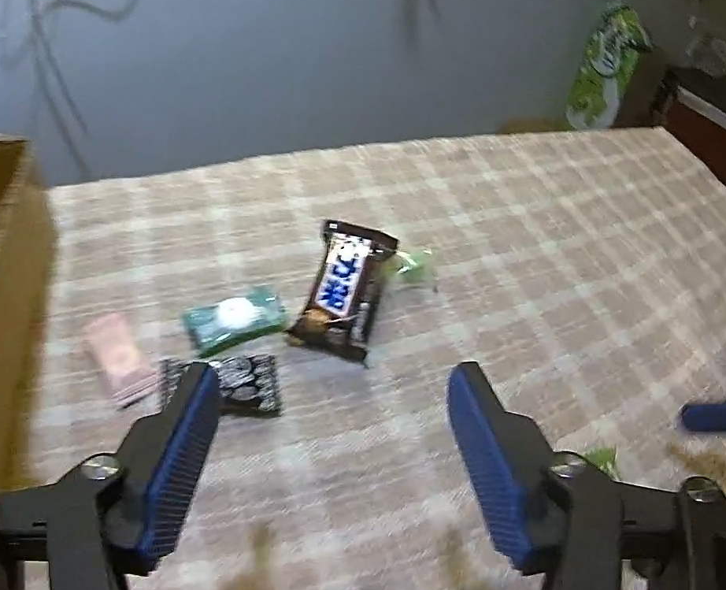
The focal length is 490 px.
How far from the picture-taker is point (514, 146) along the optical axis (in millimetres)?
383

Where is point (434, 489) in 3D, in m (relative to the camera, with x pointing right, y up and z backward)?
(0.030, -0.081, -0.189)

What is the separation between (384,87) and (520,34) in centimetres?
29.4

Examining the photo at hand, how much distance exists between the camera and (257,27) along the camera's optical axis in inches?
23.79

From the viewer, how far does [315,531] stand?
6.72 inches

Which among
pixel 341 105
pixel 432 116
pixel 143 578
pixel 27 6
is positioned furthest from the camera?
pixel 432 116

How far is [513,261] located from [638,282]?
0.315ft

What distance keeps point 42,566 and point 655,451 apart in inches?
11.08

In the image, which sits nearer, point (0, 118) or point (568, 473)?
point (568, 473)

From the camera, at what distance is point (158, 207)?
0.899 ft

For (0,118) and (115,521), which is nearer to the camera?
(115,521)

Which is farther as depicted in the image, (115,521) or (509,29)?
(509,29)

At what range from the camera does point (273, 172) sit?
0.31m

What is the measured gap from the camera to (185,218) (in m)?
0.27

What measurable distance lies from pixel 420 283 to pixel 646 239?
0.20 m

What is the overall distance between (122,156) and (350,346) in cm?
62.0

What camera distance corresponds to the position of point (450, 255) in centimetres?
28.5

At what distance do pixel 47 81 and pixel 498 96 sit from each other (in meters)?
0.80

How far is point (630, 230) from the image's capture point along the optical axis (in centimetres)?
33.1

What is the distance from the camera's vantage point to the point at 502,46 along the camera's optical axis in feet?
2.58

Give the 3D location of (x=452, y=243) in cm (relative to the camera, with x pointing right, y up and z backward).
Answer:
(5.5, 3.1, -29.2)

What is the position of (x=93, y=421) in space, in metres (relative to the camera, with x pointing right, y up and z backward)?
(-0.115, -0.058, -0.182)

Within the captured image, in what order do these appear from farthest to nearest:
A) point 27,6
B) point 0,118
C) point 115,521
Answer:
1. point 0,118
2. point 27,6
3. point 115,521
